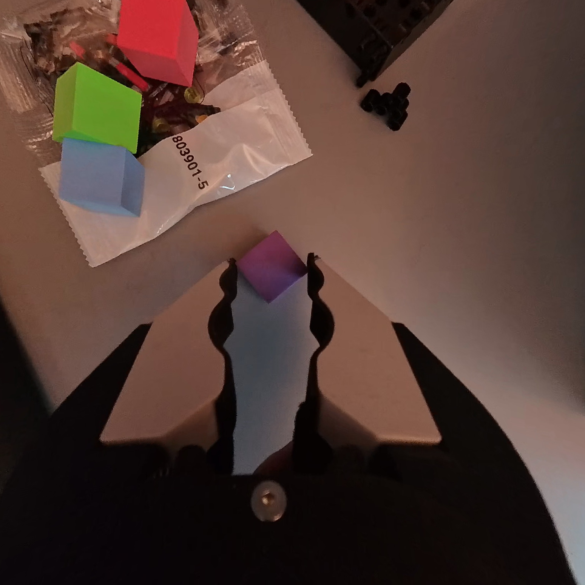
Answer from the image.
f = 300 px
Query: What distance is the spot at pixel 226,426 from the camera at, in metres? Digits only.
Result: 0.074
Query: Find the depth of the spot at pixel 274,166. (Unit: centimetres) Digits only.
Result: 16.0
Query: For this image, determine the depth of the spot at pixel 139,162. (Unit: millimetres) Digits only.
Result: 138
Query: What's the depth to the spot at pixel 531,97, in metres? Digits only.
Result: 0.184
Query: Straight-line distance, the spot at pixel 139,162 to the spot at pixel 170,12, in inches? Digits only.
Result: 2.4
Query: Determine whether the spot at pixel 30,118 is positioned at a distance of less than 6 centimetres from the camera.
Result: No.
